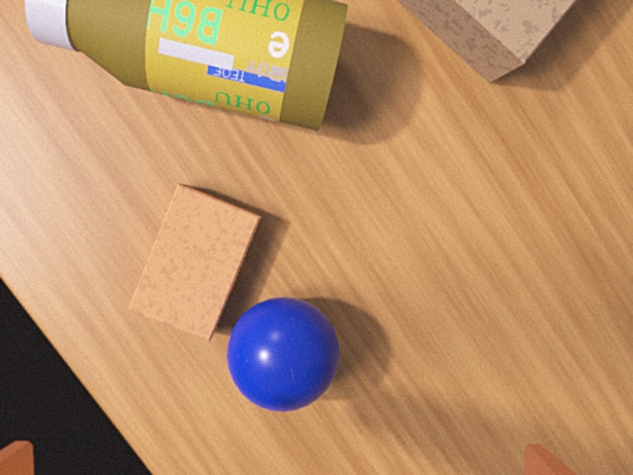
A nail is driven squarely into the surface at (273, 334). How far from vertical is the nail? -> 36 degrees
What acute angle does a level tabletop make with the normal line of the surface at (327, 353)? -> 39 degrees
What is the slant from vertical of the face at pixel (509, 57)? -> 1 degree
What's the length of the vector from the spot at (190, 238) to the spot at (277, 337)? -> 5 cm
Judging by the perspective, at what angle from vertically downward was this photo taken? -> 6 degrees
